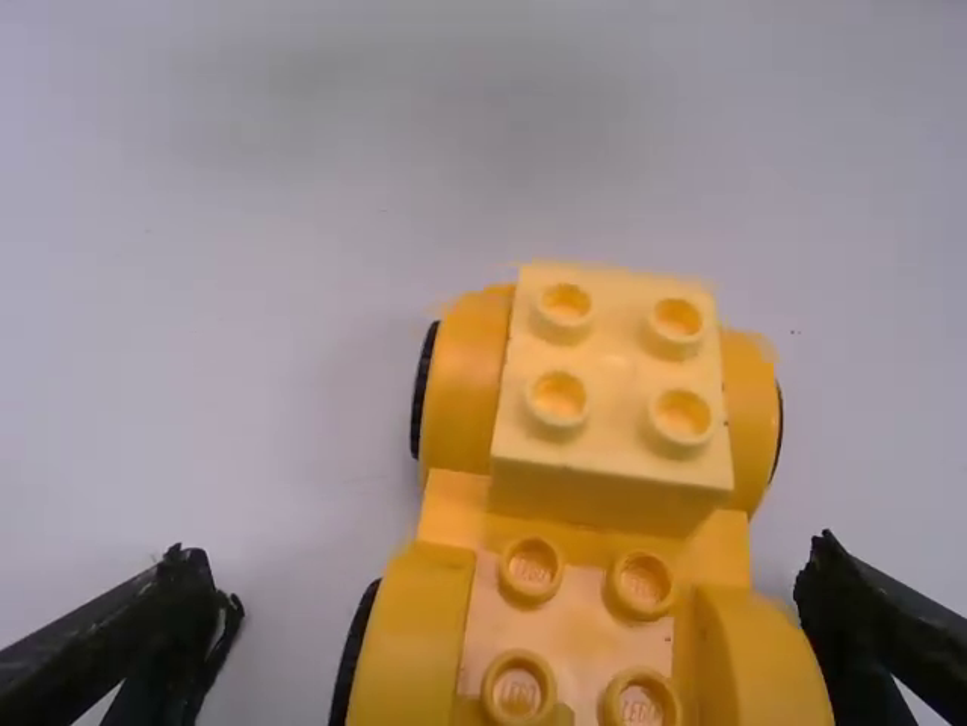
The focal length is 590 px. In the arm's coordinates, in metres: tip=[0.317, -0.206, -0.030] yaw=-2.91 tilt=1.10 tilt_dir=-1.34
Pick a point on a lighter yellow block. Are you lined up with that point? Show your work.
Lighter yellow block: pixel (605, 380)
Spot straight below the gripper: (499, 583)
Gap right in the picture ~ 0.016 m
Gap up in the picture ~ 0.019 m
Picture right, in the arm's axes = (cos(yaw), sin(yaw)) = (cos(-2.91), sin(-2.91)) = (-0.973, -0.230)
Picture up, in the arm's axes = (-sin(yaw), cos(yaw)) = (0.230, -0.973)
Move = gap right * picture right + gap up * picture up = 0.016 * (-0.973, -0.230) + 0.019 * (0.230, -0.973) = (-0.011, -0.022) m
Target = tip + move = (0.317, -0.206) + (-0.011, -0.022) = (0.306, -0.228) m
Distance to move = sqrt((-0.011)**2 + (-0.022)**2) = 0.025 m
Lined up (within 0.02 m)? 0.025 >= 0.02, so no
